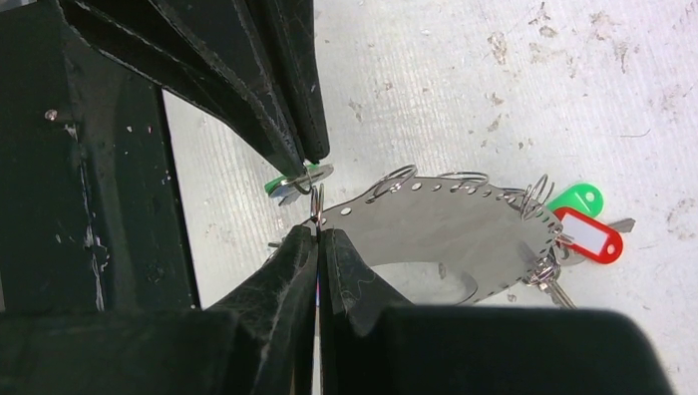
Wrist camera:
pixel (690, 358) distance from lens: 0.265 meters
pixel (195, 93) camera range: 0.127 meters
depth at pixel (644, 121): 0.274 meters
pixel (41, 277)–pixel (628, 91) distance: 0.405 meters
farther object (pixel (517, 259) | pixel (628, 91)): pixel (628, 91)
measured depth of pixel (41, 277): 0.286 meters
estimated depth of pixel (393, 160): 0.280 meters
